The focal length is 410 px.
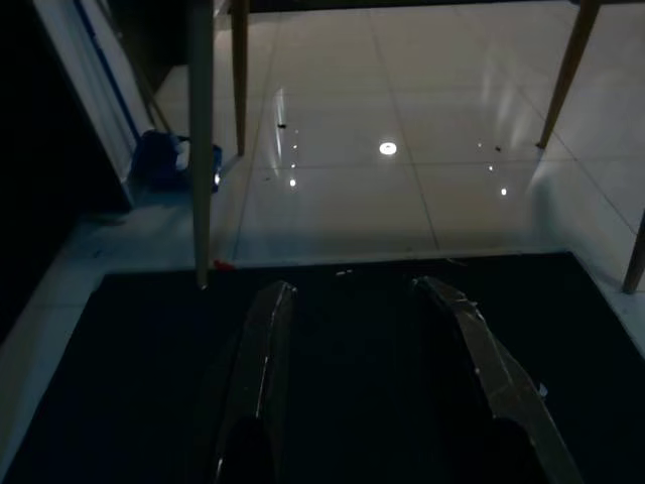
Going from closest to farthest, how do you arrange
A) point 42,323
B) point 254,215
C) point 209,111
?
point 209,111 < point 42,323 < point 254,215

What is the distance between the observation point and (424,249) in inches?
44.69

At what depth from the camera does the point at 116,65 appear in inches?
47.33

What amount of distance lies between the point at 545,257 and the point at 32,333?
51.40 inches

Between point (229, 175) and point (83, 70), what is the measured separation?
50.5 cm

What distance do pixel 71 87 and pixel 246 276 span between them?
63.8 cm

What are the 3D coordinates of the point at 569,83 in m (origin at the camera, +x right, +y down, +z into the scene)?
(0.729, -0.471, 1.242)

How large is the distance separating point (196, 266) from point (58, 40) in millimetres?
624

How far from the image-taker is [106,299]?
1.04m

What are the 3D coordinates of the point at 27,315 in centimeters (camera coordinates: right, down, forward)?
(-74.5, 18.8, 101.8)

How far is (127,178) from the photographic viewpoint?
125.9 centimetres

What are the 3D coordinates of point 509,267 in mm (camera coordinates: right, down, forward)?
(476, 74, 1081)

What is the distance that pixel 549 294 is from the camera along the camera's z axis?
1.01 meters

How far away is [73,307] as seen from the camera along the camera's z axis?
40.60 inches

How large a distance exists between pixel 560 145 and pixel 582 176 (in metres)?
0.18

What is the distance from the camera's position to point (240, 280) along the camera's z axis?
1076 mm

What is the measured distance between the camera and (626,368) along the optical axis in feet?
2.88

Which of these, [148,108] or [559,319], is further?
[148,108]

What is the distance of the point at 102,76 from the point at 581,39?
1.32 m

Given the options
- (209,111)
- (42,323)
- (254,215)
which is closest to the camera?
(209,111)

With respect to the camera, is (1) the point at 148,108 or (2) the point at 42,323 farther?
(1) the point at 148,108

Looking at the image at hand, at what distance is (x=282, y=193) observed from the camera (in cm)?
132.8
